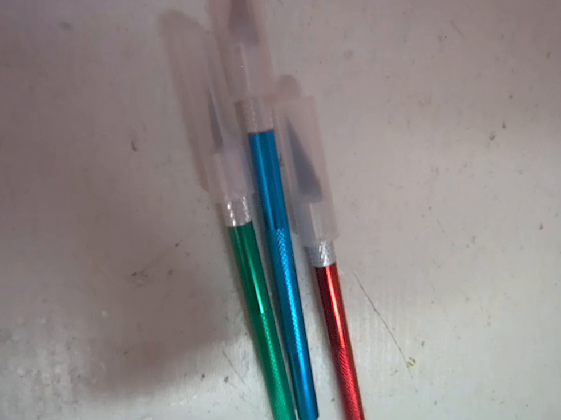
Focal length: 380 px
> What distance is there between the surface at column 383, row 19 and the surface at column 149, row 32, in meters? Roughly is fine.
0.07 meters
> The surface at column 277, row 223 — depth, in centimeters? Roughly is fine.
12 centimeters
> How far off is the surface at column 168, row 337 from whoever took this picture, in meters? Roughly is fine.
0.11 meters
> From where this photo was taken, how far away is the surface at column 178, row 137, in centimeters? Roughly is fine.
11 centimeters
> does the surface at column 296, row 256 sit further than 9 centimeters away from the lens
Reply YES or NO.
YES
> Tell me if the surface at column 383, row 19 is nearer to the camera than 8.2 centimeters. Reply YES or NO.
NO
